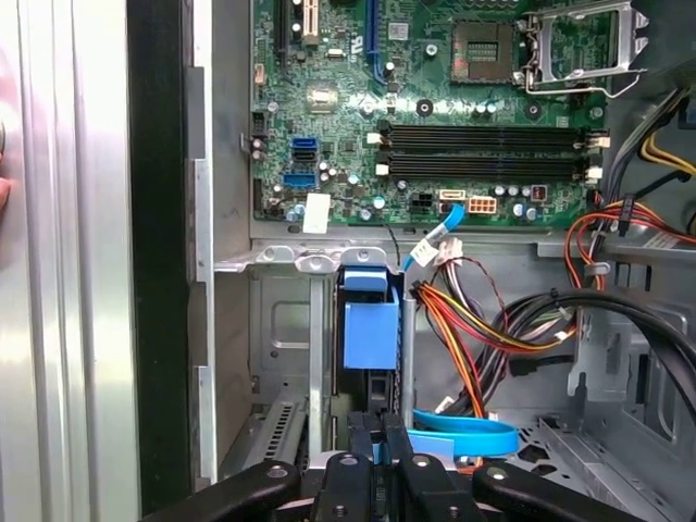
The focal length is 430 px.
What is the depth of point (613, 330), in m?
0.266
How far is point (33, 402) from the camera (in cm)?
33.9
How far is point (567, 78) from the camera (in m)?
0.281
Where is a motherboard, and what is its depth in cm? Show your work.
Location: (395, 108)
Endpoints: (252, 109), (604, 114)
Size in pixels = sqrt((604 - 252)**2 + (114 - 109)**2) = 352 px
Real size ~ 24.4 cm
Distance = focal length * real size / size in pixels = 430 * 24.4 / 352 = 29.8 cm
